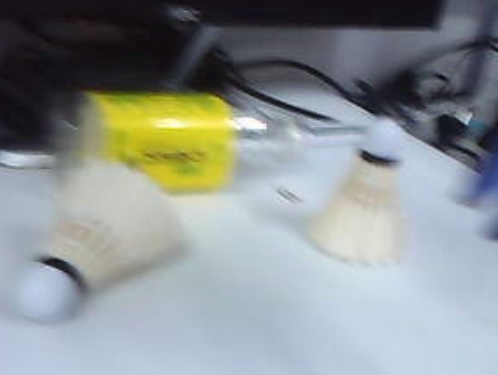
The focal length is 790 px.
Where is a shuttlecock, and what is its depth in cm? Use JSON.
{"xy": [117, 225], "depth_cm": 38.9}
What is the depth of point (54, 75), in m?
0.566
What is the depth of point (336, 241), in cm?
48.2
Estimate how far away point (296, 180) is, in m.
0.577
